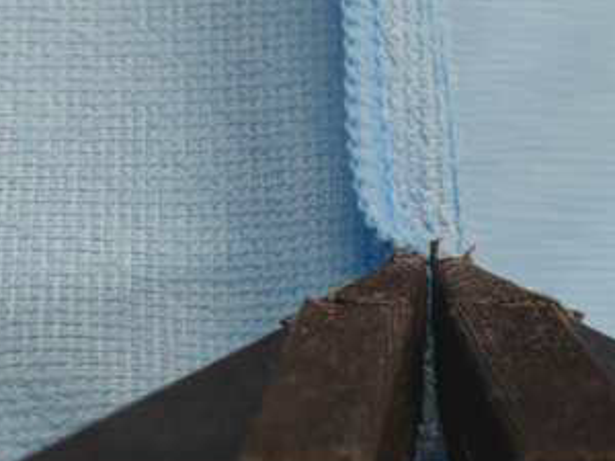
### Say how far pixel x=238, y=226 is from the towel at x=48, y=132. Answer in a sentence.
The vector from pixel x=238, y=226 to the towel at x=48, y=132 has a length of 3.0 cm.

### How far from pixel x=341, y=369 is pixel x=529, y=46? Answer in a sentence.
Pixel x=341, y=369 lies at a distance from pixel x=529, y=46 of about 12.6 cm.

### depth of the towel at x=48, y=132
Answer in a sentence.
The camera's distance to the towel at x=48, y=132 comes out to 18.8 cm.

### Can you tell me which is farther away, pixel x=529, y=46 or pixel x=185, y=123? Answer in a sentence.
Of pixel x=529, y=46 and pixel x=185, y=123, the one farther from the camera is pixel x=529, y=46.

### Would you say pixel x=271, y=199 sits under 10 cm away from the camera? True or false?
False.

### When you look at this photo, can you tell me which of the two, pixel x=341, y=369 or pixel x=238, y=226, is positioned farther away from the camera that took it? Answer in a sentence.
In terms of distance to the camera, between pixel x=341, y=369 and pixel x=238, y=226 the larger belongs to pixel x=238, y=226.

